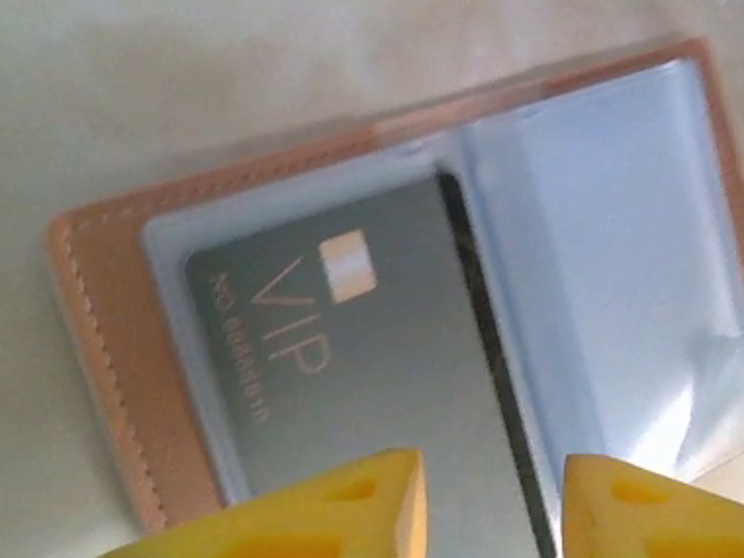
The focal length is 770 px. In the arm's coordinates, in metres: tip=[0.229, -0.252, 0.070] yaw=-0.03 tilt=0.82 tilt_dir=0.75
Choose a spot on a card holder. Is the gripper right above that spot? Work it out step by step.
Card holder: pixel (93, 322)
Spot straight below the gripper: (319, 427)
Error right in the image ≈ -0.036 m
Error up in the image ≈ 0.019 m
Image right, in the arm's axes = (cos(yaw), sin(yaw)) = (cos(-0.03), sin(-0.03)) = (1.000, -0.030)
Image up, in the arm's axes = (-sin(yaw), cos(yaw)) = (0.030, 1.000)
Move = error right × image right + error up × image up = -0.036 × (1.000, -0.030) + 0.019 × (0.030, 1.000) = (-0.035, 0.020) m
Goal = tip + move = (0.229, -0.252) + (-0.035, 0.020) = (0.194, -0.232) m
Length of the move = √((-0.035)² + 0.020²) = 0.040 m
Lined up (within 0.02 m)? 0.040 ≥ 0.02, so no
